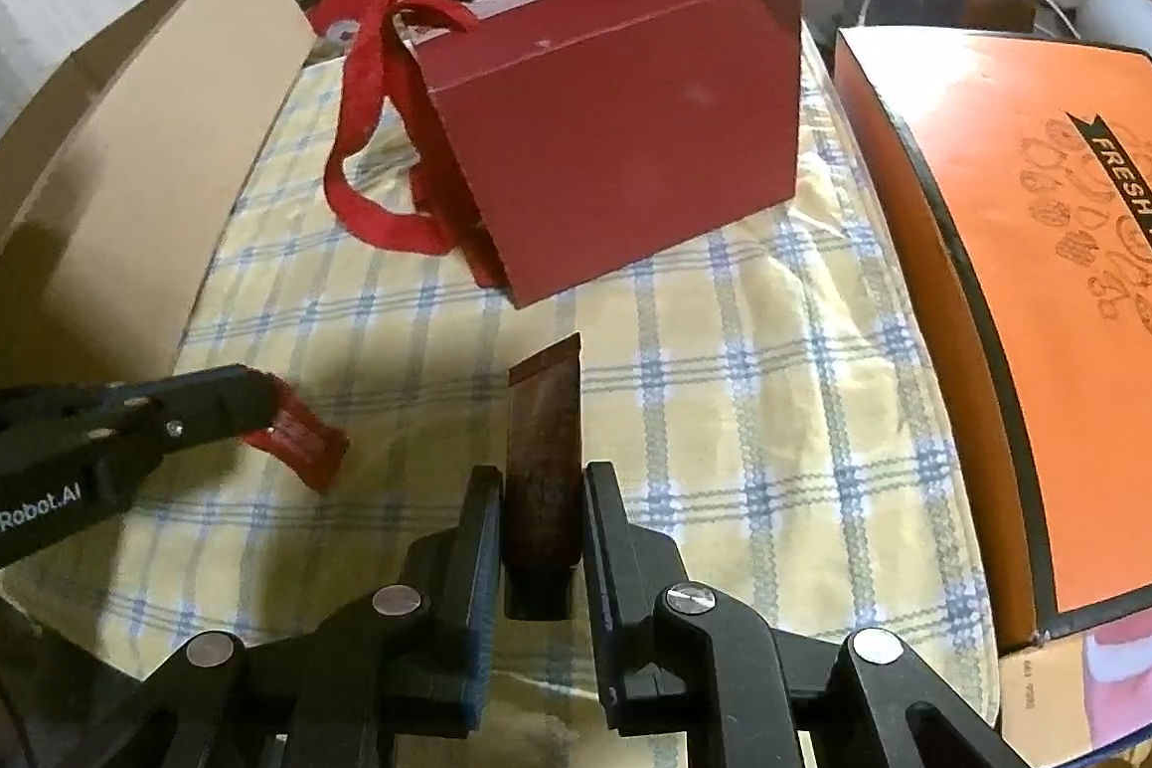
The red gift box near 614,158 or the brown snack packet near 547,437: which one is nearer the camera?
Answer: brown snack packet
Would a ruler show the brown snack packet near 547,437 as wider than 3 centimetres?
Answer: No
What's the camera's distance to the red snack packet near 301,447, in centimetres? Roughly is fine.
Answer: 19
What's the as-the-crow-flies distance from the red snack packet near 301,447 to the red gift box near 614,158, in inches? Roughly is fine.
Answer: 6
